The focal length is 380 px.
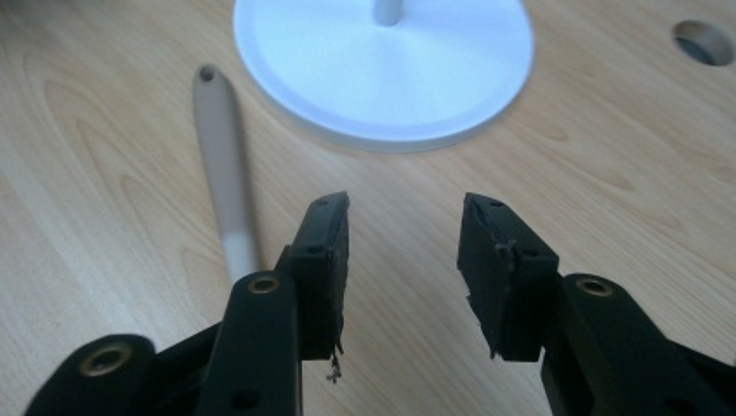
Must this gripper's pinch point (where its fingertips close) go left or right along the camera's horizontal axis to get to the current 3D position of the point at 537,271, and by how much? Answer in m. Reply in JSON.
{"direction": "right", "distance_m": 0.024}

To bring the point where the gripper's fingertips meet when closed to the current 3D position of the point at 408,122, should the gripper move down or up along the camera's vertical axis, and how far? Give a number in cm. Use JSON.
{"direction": "up", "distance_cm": 6.1}

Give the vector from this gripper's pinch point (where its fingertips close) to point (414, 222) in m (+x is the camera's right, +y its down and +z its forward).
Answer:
(0.018, 0.000, 0.101)

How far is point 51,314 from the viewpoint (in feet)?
0.58

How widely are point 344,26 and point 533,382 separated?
24.2 cm

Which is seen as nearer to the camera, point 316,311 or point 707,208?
point 316,311

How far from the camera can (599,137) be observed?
0.814ft

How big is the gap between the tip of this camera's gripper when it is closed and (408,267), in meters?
0.09

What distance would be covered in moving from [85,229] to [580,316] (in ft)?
0.74

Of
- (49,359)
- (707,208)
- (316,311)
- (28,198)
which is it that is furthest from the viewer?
(707,208)

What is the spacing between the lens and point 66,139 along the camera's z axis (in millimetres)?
217

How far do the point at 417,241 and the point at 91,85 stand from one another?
223 millimetres

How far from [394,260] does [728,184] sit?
0.738ft

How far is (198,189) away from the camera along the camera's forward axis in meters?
0.21

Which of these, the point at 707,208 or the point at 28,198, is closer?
the point at 28,198

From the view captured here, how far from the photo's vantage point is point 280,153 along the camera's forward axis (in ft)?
0.74

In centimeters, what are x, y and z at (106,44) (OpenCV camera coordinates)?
(-17.2, -10.9, 24.7)

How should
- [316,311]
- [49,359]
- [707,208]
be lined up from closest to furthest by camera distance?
[316,311], [49,359], [707,208]

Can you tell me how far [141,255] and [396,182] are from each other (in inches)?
5.61

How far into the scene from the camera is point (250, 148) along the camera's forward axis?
22.4cm

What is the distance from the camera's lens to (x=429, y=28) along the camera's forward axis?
10.27 inches

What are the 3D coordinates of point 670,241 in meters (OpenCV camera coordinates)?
(0.180, 0.019, 0.221)

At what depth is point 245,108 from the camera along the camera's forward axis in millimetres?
235

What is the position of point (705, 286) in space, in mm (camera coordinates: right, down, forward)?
(192, 44, 212)

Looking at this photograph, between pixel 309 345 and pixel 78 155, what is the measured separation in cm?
21.0

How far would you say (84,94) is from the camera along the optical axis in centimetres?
23.0

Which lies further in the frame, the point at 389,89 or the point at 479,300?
the point at 389,89
